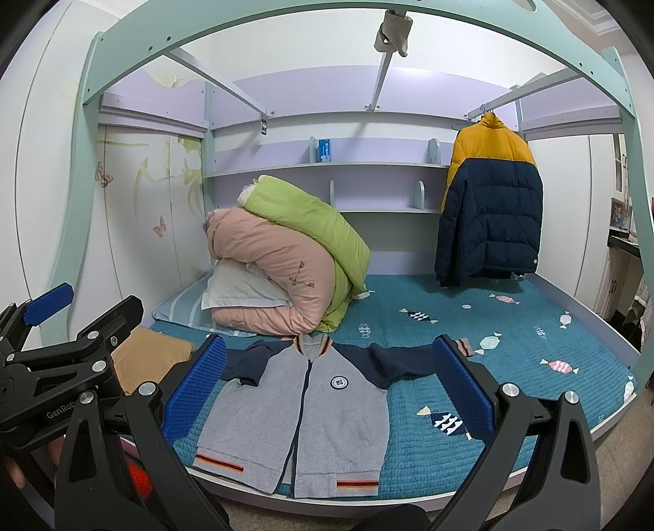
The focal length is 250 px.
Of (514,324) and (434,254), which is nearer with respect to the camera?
(514,324)

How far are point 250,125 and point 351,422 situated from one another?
1.537 m

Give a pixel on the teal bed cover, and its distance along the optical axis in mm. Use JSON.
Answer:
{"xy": [469, 326], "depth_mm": 885}

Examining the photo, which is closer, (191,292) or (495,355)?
(495,355)

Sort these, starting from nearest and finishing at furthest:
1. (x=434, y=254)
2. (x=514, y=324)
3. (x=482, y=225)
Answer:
(x=514, y=324)
(x=482, y=225)
(x=434, y=254)

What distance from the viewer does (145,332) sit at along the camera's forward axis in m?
0.592

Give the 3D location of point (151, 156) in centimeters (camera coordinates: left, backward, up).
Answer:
(80.3, -87.2, 51.6)

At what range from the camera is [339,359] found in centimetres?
78.6

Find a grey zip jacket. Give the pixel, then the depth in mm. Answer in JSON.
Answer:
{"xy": [302, 420], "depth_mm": 548}

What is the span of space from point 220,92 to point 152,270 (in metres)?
1.140

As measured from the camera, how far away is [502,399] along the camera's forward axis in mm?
61

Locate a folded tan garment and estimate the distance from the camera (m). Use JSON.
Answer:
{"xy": [151, 360], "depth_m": 0.518}

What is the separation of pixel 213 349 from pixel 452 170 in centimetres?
115.6

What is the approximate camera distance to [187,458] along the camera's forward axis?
395 millimetres

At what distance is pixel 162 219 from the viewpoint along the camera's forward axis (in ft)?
3.339

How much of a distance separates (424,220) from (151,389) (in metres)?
1.475

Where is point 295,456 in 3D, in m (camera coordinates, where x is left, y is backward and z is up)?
(0.068, -0.443, -0.414)

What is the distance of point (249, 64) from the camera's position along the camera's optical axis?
1.141 m

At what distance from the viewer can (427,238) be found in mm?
1391

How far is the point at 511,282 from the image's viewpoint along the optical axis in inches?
46.83
